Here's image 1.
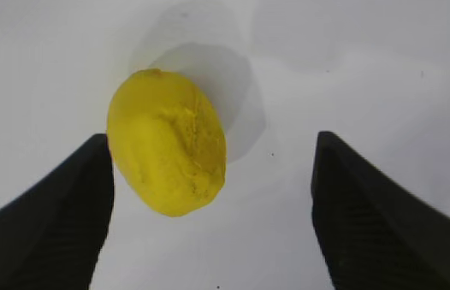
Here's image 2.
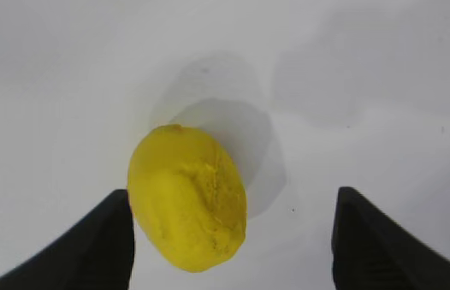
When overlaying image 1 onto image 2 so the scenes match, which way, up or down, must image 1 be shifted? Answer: down
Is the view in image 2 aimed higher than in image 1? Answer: yes
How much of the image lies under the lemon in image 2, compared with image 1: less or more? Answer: less
